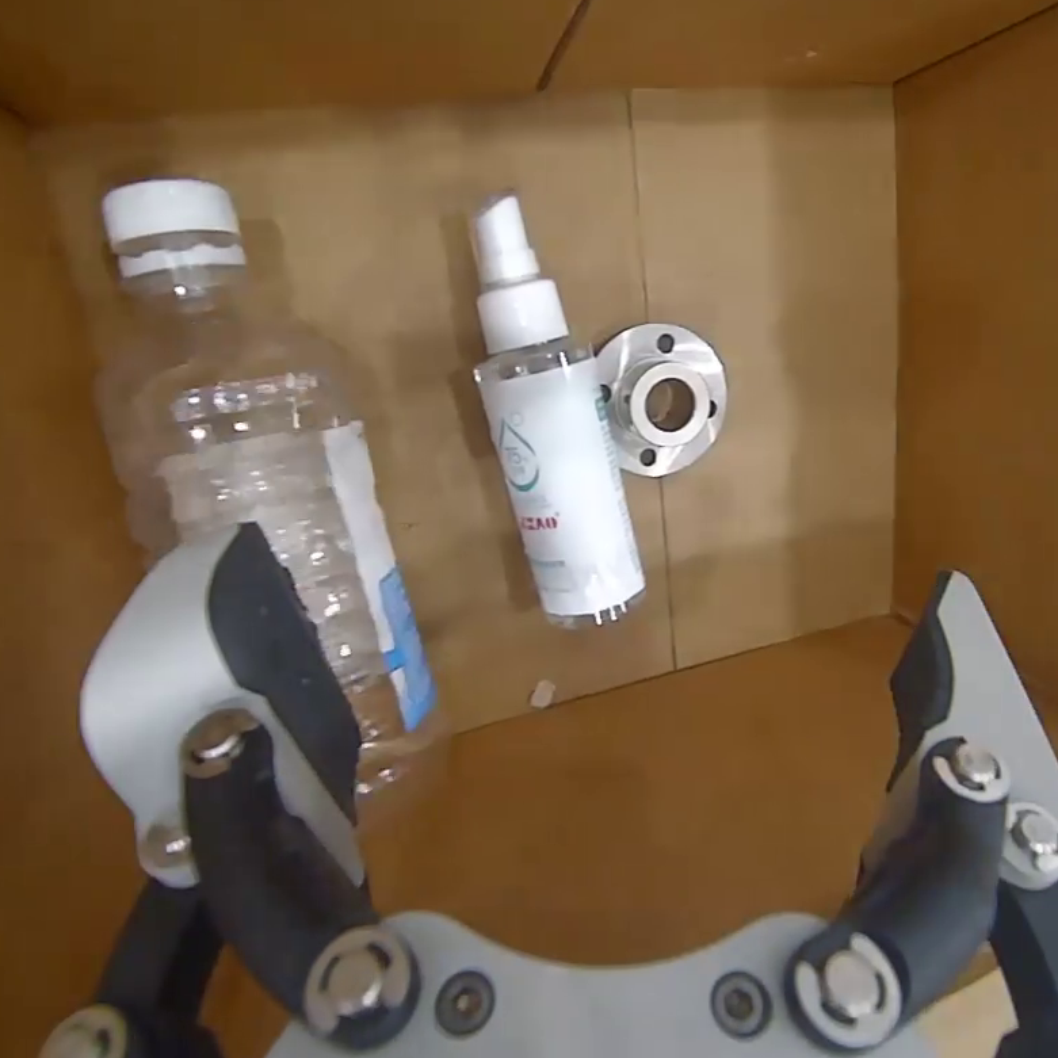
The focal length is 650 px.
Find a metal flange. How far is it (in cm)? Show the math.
Location: (664, 401)
Edge pixels: (652, 324), (682, 469)
Size in the image = sqrt((682 - 652)^2 + (469 - 324)^2) = 148 px
Physical size ≈ 5.4 cm
Depth = focal length * physical size / size in the image = 650 * 5.4 / 148 = 23.7 cm
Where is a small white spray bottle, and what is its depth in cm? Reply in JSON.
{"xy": [552, 450], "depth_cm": 20.6}
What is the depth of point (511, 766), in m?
0.239
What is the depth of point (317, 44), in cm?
15.6
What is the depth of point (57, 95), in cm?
15.3
